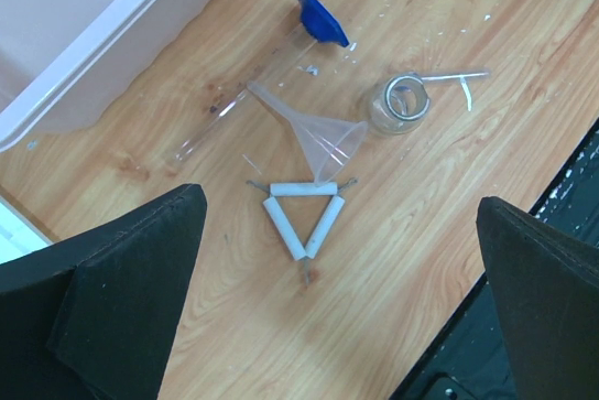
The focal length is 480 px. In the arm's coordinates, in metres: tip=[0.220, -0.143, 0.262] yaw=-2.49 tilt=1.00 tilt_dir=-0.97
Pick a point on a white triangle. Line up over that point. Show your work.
White triangle: at (304, 218)
Where the gripper would land: (314, 198)
Gap right in the picture ≈ -0.008 m
Gap up in the picture ≈ -0.018 m
Picture right, in the arm's axes = (cos(yaw), sin(yaw)) = (cos(-2.49), sin(-2.49)) = (-0.795, -0.606)
Picture up, in the arm's axes = (-sin(yaw), cos(yaw)) = (0.606, -0.795)
Move = gap right × picture right + gap up × picture up = -0.008 × (-0.795, -0.606) + (-0.018) × (0.606, -0.795) = (-0.005, 0.019) m
Goal = tip + move = (0.220, -0.143) + (-0.005, 0.019) = (0.215, -0.124) m
Distance to move = √((-0.005)² + 0.019²) = 0.01965 m
Already lined up (within 0.02 m)? 0.01965 < 0.02, so yes
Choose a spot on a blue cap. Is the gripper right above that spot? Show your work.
Blue cap: at (320, 20)
Where the gripper would land: (314, 198)
Gap right in the picture ≈ -0.001 m
Gap up in the picture ≈ 0.135 m
Picture right, in the arm's axes = (cos(yaw), sin(yaw)) = (cos(-2.49), sin(-2.49)) = (-0.795, -0.606)
Picture up, in the arm's axes = (-sin(yaw), cos(yaw)) = (0.606, -0.795)
Move = gap right × picture right + gap up × picture up = -0.001 × (-0.795, -0.606) + 0.135 × (0.606, -0.795) = (0.083, -0.107) m
Goal = tip + move = (0.220, -0.143) + (0.083, -0.107) = (0.303, -0.250) m
Distance to move = √(0.083² + (-0.107)²) = 0.135 m
Lined up (within 0.02 m)? 0.135 ≥ 0.02, so no
